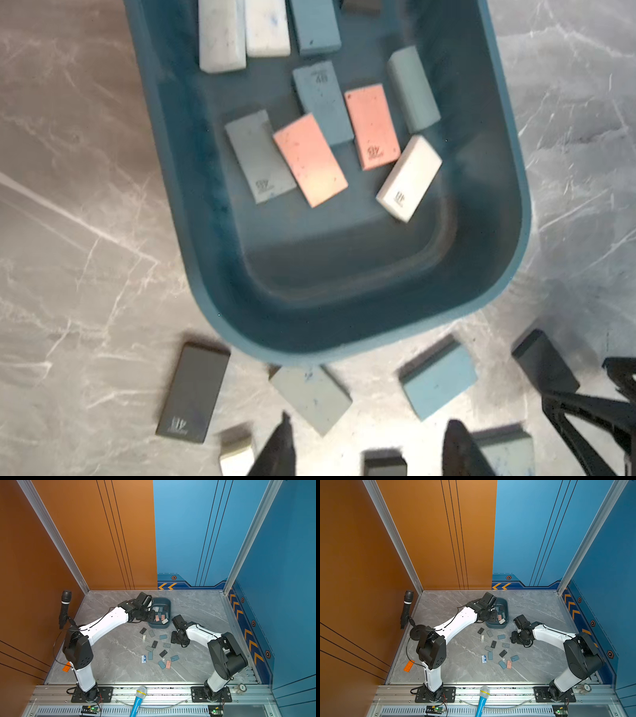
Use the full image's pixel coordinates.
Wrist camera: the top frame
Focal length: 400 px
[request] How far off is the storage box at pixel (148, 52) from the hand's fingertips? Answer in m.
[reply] Something like 0.161 m.
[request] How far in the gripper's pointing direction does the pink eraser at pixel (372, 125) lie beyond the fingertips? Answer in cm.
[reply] 17.7 cm or so.
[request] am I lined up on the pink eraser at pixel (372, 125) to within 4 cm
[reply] yep
